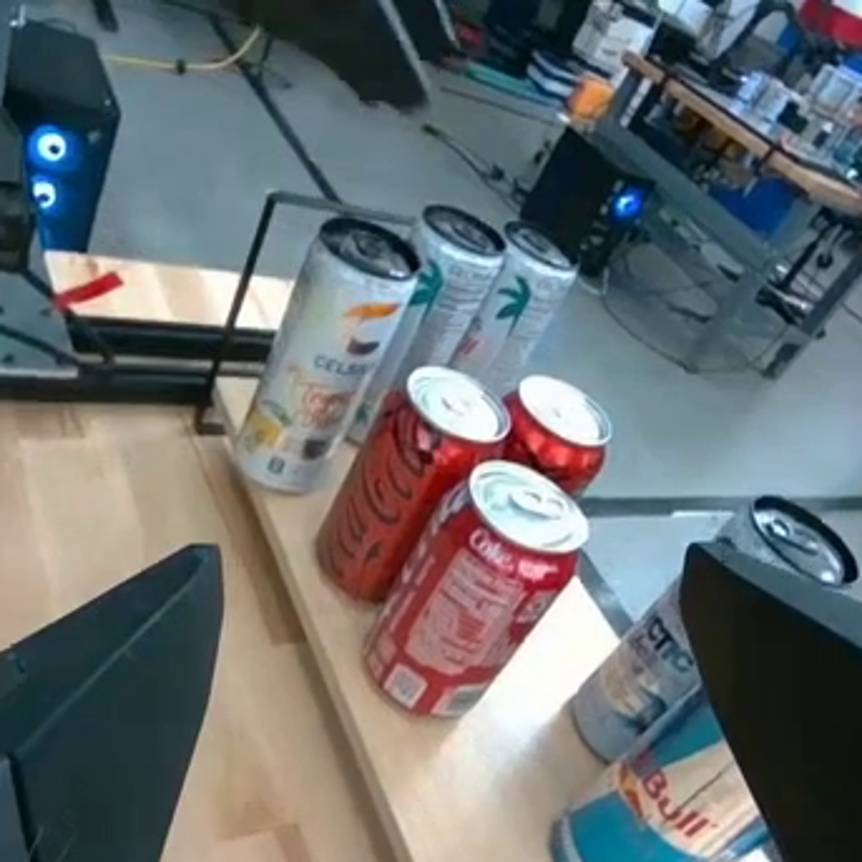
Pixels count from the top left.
(1) If the silver canned beverage at 637,694 rolls and bumps the white can at 458,240, does the white can at 458,240 get pushed right or left as the camera sees it?
Solution: left
(2) Suppose a haze effect is added that grows stronger toward the top of the picture; which of the white can at 458,240 or the silver canned beverage at 637,694 looks hazier?
Solution: the white can
(3) To drag the white can at 458,240 away from the silver canned beverage at 637,694, should I pull it leftward in the picture?
Solution: yes
(4) In standard image coordinates, where y grows downward, which of the silver canned beverage at 637,694 or the white can at 458,240 has the larger y value?
Solution: the silver canned beverage
